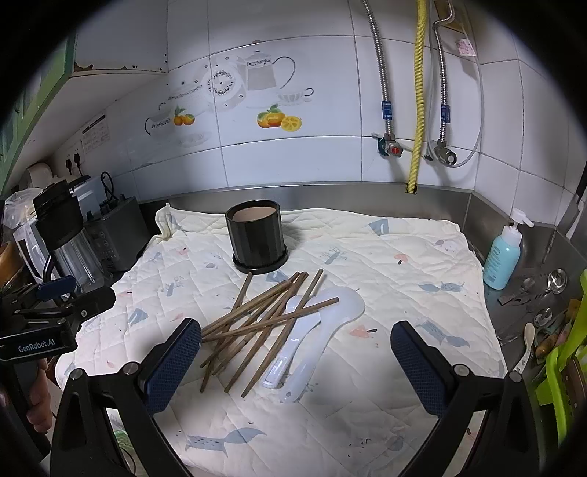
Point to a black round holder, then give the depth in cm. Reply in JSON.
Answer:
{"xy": [256, 236], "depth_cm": 38.2}

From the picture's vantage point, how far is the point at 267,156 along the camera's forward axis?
0.49 metres

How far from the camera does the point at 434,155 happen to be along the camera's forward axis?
0.40 m

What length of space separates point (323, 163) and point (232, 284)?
0.33m

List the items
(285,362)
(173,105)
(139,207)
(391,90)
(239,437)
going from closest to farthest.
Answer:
(239,437), (285,362), (391,90), (173,105), (139,207)

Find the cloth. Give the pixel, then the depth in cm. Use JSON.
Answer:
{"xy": [403, 250], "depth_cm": 43.0}

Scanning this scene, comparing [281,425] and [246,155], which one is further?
[246,155]

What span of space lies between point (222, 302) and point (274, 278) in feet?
0.34

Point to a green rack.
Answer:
(553, 373)

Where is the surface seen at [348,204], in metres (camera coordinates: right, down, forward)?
(0.125, -0.112, 0.505)

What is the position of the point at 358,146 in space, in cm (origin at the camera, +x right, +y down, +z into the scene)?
(14.2, -23.9, 44.9)

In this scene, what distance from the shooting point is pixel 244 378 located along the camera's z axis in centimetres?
24.6

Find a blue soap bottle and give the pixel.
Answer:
[503, 257]

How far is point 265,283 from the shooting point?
1.305 feet

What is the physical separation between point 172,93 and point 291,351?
628 mm

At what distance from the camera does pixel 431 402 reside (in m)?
0.06

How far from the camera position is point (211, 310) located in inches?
13.67

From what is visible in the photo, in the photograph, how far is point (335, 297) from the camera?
0.35 meters

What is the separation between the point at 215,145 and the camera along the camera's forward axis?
0.48m

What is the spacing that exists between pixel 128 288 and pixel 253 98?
20.12 inches

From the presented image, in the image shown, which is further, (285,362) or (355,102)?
(355,102)
